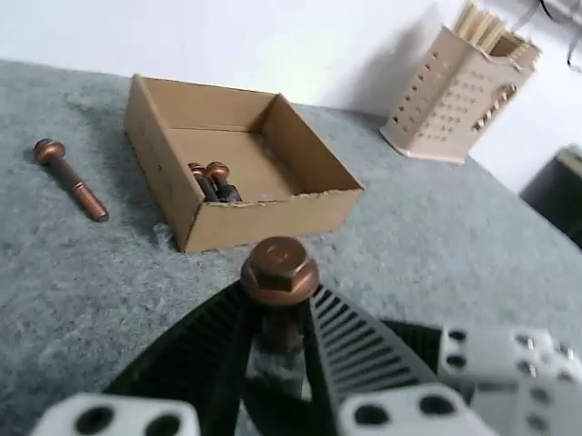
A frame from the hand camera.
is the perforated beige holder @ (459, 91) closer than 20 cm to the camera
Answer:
no
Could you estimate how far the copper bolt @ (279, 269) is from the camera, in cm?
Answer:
11.0 cm
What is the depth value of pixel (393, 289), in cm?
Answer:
34.7 cm
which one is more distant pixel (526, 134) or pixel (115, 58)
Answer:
pixel (526, 134)
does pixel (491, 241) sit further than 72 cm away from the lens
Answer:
no
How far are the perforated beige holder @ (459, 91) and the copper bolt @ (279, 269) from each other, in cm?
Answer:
49.7 cm
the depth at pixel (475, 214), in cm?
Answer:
52.5 cm
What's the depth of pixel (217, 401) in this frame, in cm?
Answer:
8.2 cm
